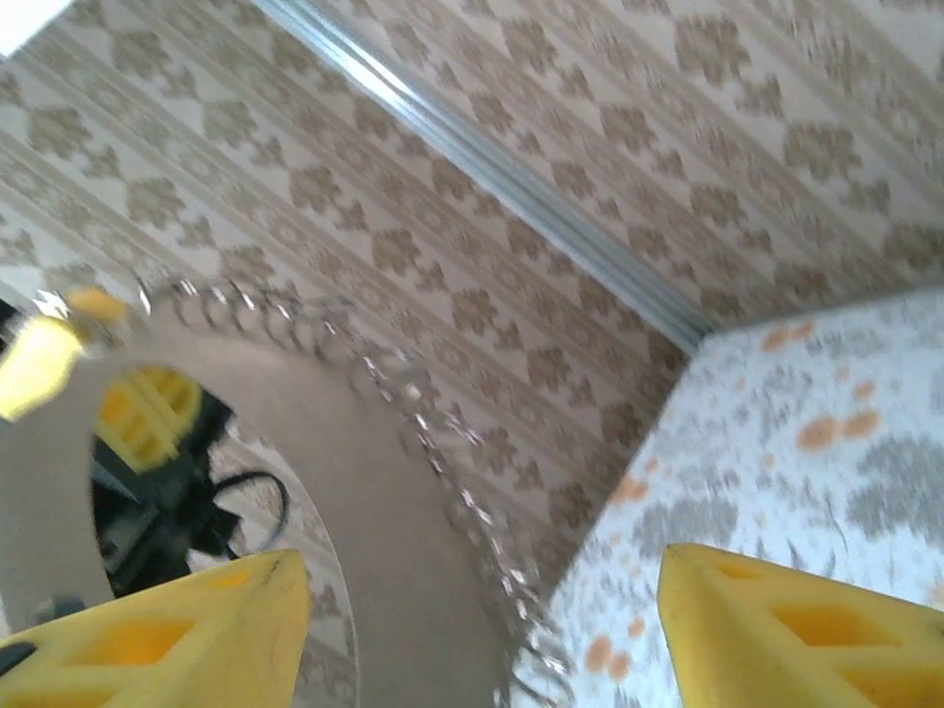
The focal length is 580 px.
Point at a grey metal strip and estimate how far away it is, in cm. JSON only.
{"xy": [407, 99], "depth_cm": 78.6}
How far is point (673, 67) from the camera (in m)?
0.527
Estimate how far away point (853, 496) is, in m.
0.448
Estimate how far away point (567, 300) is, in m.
0.845
